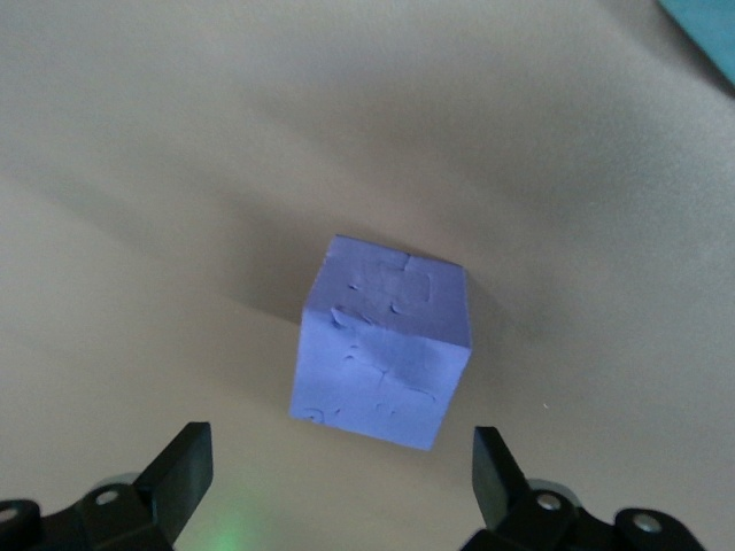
[INFO] sensor-to-purple block distance: 16.2 centimeters
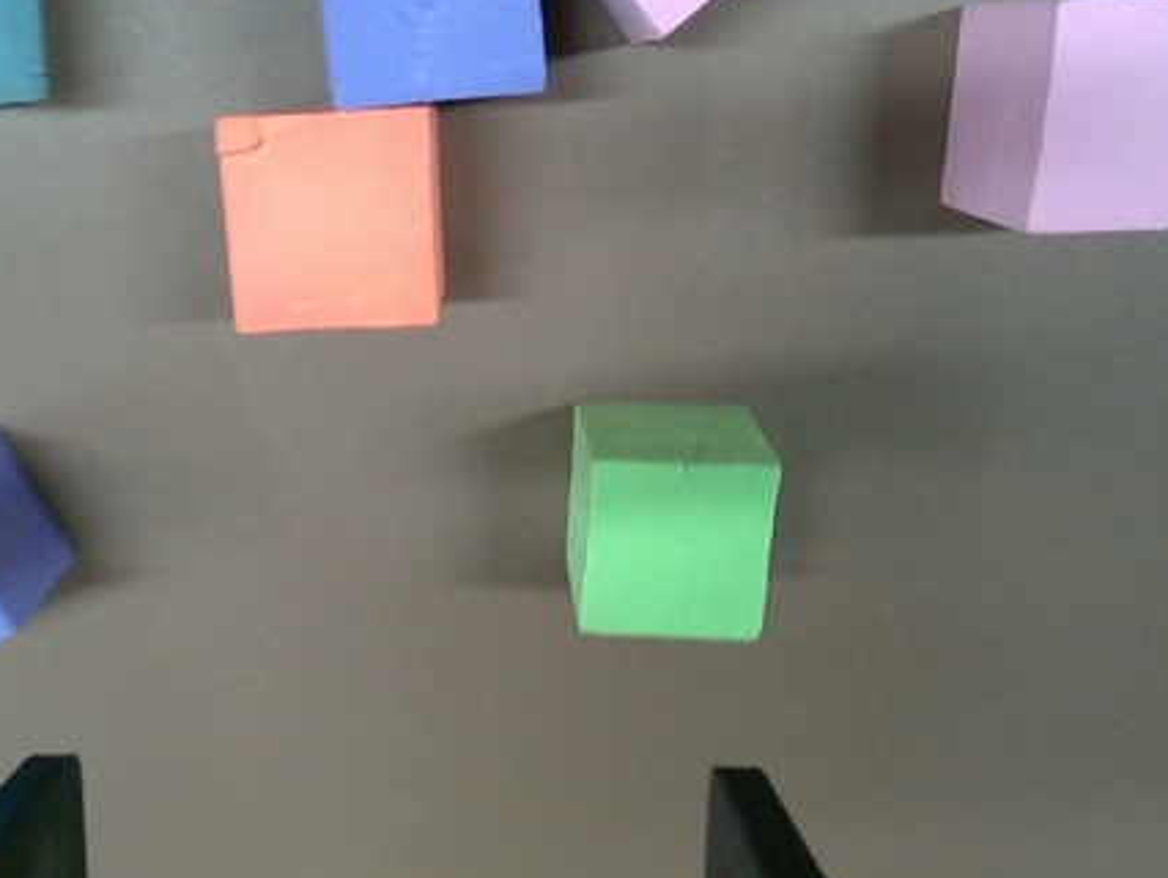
[INFO] sensor-to-orange block at (330, 193) distance: 30.1 centimeters
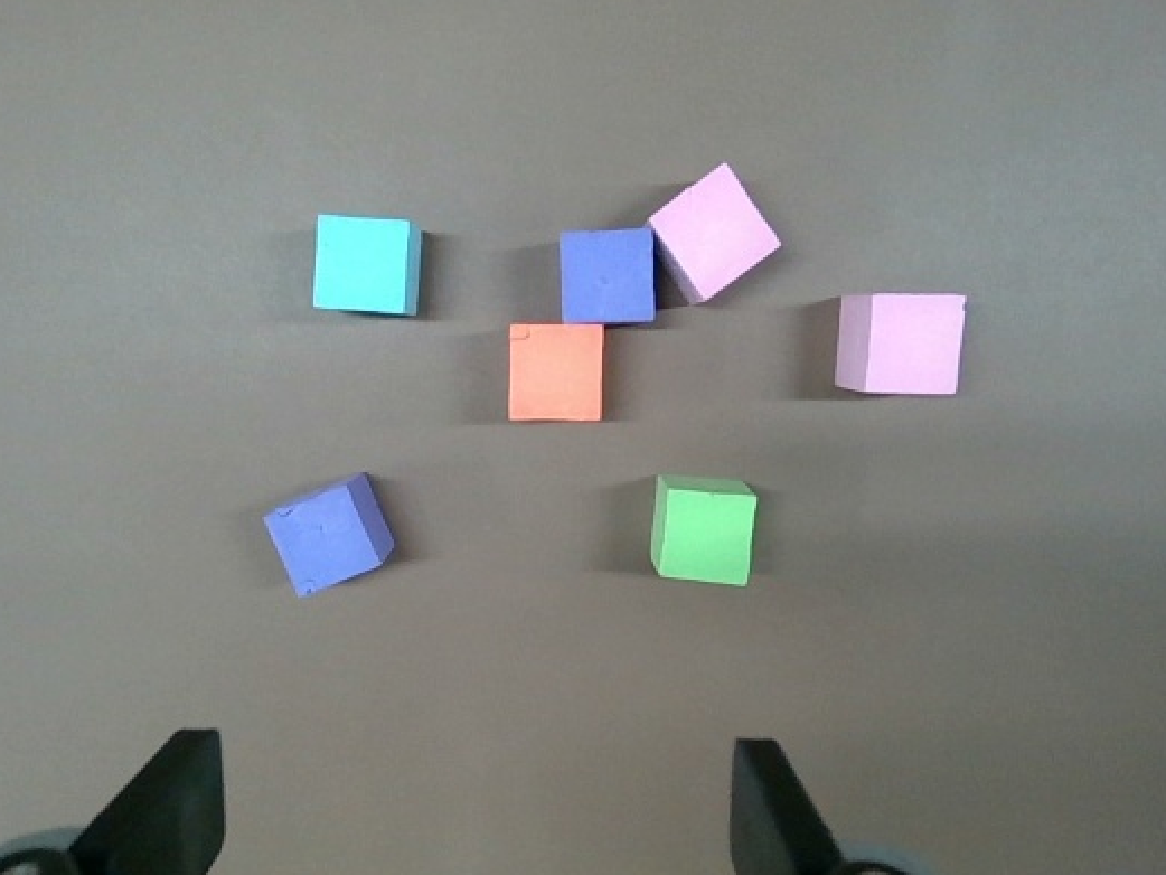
[INFO] sensor-to-purple block at (330, 533) distance: 57.9 centimeters
